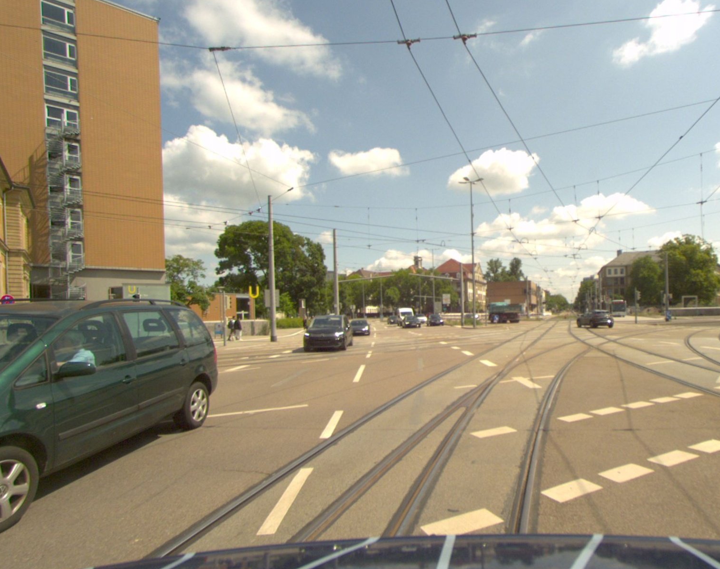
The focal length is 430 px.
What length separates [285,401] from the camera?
8813 millimetres

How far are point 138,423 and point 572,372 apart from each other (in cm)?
1004

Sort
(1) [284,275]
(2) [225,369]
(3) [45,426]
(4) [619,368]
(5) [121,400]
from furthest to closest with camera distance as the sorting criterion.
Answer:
1. (1) [284,275]
2. (2) [225,369]
3. (4) [619,368]
4. (5) [121,400]
5. (3) [45,426]

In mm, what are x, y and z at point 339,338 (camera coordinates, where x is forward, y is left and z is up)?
(19077, 656, -2346)

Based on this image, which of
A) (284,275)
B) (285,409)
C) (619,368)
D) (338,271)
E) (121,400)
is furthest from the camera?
(284,275)

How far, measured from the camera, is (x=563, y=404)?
24.2 feet

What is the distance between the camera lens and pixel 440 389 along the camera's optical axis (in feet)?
31.1

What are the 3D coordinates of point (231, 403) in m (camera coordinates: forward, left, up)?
(8.88, 2.31, -2.30)

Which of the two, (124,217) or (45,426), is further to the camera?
(124,217)

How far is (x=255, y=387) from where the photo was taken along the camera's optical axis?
10.7 m

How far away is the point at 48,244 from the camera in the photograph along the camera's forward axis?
54.8 meters

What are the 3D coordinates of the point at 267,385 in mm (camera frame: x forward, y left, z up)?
(10821, 2038, -2411)

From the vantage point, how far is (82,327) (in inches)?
197

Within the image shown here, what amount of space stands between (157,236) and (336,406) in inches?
2240

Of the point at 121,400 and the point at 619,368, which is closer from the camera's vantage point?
the point at 121,400

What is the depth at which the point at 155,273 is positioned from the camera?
59426 millimetres

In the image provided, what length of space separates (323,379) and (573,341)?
1558 cm

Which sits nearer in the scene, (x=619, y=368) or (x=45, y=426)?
(x=45, y=426)

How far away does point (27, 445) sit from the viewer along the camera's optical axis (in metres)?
3.96

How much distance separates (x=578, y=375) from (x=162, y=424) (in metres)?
9.58

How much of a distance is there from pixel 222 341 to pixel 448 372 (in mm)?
24734

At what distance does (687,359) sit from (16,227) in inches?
1627

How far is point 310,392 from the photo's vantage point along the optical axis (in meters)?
9.55
